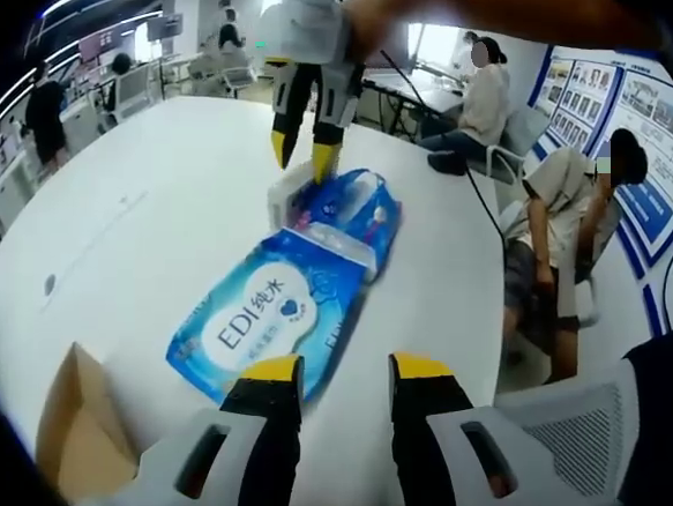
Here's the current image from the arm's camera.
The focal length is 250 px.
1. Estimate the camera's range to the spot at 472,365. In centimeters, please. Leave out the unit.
21.0
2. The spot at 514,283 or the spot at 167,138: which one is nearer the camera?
spot at 167,138
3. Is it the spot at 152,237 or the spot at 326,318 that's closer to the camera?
spot at 326,318
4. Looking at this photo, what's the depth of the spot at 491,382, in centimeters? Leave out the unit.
19.7
